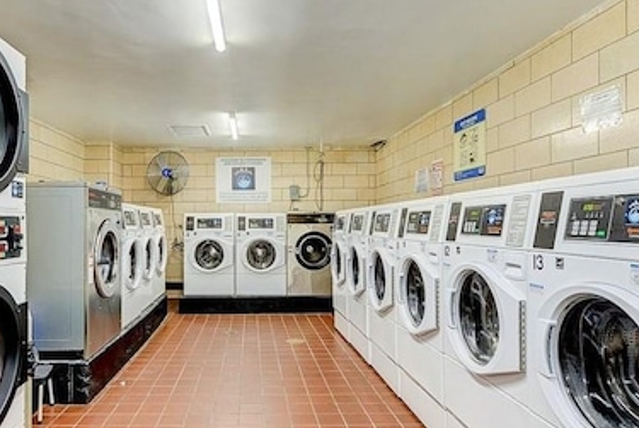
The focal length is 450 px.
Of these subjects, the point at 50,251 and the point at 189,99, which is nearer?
the point at 50,251

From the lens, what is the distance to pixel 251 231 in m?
5.74

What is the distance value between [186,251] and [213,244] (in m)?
0.37

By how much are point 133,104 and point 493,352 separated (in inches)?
145

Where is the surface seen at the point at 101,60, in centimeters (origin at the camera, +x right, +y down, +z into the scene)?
(-158, -110, 300)

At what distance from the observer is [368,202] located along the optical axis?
7.03 meters

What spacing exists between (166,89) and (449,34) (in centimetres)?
223

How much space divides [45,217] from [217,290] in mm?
3261

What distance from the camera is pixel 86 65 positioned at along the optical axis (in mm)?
3080

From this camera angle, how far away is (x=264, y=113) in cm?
466

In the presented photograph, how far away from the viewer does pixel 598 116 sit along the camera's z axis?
2779 mm

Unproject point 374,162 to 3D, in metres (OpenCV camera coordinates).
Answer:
(0.75, -0.77, 7.05)

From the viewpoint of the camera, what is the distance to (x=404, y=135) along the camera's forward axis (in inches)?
229

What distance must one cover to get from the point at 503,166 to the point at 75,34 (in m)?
3.15

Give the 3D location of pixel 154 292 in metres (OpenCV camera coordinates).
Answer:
(-1.86, 0.87, 4.70)

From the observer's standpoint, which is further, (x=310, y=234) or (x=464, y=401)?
(x=310, y=234)

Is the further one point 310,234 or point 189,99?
point 310,234

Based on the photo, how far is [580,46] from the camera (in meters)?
2.89

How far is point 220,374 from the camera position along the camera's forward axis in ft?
11.1

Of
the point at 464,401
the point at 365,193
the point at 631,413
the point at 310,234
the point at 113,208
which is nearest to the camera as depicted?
the point at 631,413

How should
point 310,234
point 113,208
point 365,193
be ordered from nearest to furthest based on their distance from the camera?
point 113,208 < point 310,234 < point 365,193

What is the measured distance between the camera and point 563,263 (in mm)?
1569

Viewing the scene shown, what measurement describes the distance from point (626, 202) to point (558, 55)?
6.57 ft
